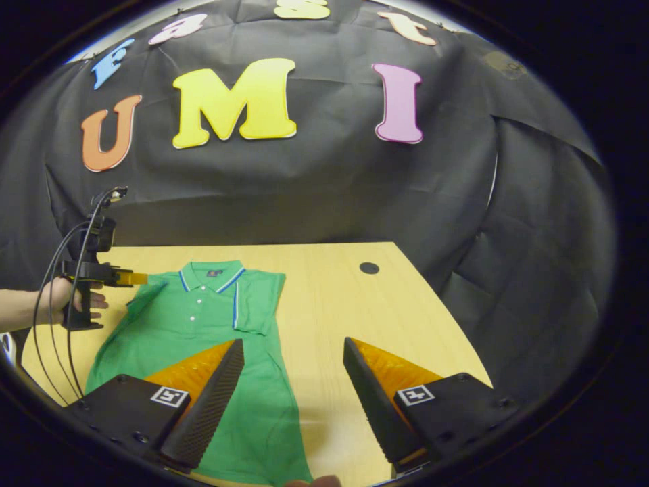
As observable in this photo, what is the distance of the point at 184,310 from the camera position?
354 millimetres

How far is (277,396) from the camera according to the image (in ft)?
0.763

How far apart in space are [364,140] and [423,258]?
51.3 cm

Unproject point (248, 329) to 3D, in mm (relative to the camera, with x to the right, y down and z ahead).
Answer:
(-129, 173, 337)

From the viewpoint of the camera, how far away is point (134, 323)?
281 mm

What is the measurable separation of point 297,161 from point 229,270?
0.360 metres

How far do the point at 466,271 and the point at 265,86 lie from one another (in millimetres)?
1003

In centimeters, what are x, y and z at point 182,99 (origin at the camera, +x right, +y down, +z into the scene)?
(-36.3, -46.4, 36.5)

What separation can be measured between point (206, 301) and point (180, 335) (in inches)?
4.32

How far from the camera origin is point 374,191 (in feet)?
1.964

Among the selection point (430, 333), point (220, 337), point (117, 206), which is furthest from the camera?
point (117, 206)

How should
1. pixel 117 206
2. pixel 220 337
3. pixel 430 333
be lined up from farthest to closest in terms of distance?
pixel 117 206
pixel 430 333
pixel 220 337

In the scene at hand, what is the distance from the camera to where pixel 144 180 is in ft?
1.484

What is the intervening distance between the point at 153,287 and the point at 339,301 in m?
0.440

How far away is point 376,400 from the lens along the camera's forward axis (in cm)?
7.3

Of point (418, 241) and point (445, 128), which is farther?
point (418, 241)

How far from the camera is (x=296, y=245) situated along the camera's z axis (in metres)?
0.651

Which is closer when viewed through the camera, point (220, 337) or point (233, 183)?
point (220, 337)

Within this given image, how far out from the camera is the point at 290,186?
55.4cm

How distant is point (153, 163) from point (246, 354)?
2.010 ft

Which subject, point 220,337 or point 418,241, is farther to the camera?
point 418,241

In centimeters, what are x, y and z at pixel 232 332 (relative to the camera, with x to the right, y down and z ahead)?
(-15.9, 18.2, 33.3)

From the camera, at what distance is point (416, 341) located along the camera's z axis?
0.345m
